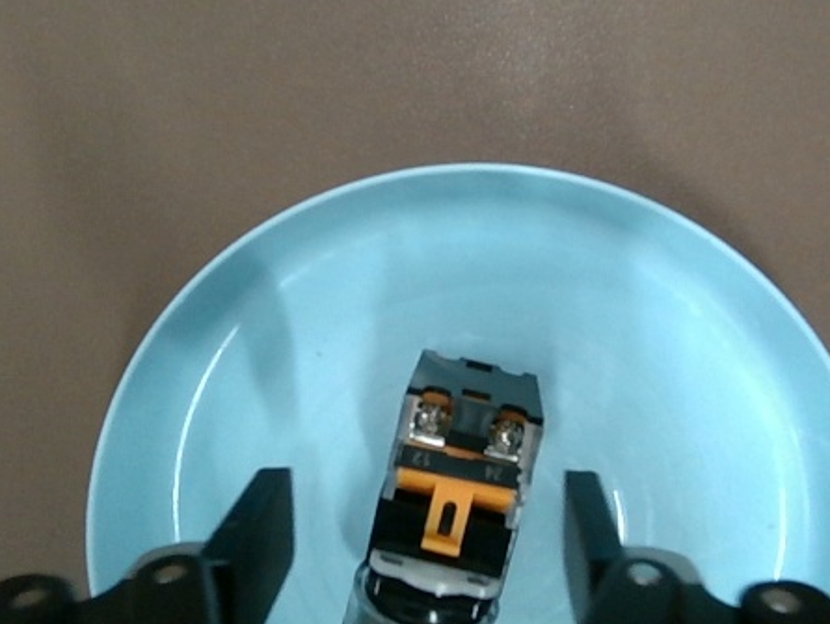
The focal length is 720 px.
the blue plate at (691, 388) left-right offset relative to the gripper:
6 cm right.
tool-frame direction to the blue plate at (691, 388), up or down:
Up.
